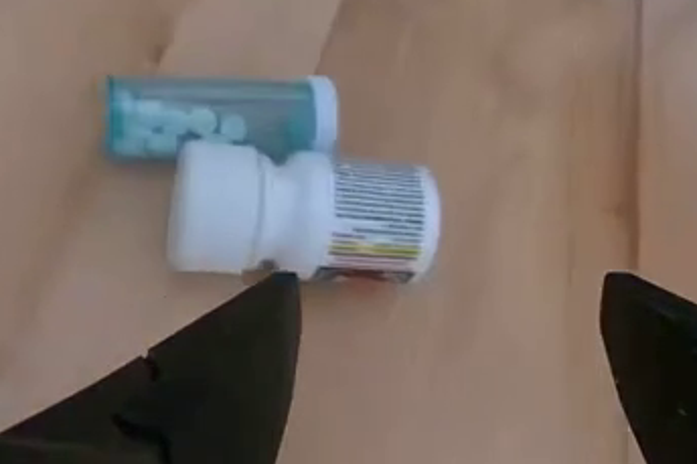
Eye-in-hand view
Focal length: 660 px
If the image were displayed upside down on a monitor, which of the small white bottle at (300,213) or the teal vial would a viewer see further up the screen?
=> The small white bottle
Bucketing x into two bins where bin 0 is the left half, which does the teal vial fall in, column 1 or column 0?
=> Column 0
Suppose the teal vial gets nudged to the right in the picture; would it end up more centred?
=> Yes
